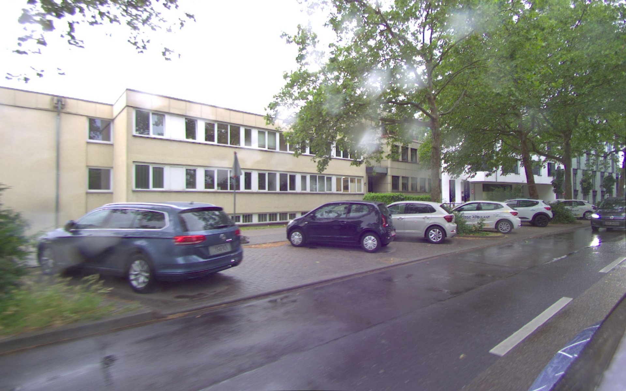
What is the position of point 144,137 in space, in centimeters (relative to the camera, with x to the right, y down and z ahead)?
(-874, -276, 1721)

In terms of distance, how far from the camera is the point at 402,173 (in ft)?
101

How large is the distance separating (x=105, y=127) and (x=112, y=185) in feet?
15.0

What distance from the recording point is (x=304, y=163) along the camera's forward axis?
24.3 meters

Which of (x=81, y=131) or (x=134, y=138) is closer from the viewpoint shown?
(x=134, y=138)

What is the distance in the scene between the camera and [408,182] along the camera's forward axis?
32181 millimetres

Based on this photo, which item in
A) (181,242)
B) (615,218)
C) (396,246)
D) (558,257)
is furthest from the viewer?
(615,218)

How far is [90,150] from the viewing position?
1871 cm

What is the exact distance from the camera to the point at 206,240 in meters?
5.36

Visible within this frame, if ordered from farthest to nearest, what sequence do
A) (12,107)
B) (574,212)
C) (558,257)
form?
1. (574,212)
2. (12,107)
3. (558,257)

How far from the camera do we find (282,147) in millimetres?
25644

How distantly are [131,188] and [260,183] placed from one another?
375 inches

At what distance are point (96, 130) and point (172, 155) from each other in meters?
7.22

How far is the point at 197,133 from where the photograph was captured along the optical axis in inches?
755

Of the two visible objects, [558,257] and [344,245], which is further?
[344,245]

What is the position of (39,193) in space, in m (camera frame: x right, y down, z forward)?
(-14.25, 0.07, 17.16)

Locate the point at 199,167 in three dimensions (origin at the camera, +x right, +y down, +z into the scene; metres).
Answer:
(-6.49, -1.36, 19.18)

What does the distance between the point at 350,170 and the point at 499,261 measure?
14.9 meters

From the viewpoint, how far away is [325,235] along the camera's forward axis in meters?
9.96

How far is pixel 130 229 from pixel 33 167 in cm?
1620

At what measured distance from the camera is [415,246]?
10277mm

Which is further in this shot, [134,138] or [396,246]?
[134,138]

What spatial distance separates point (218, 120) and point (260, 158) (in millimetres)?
3594
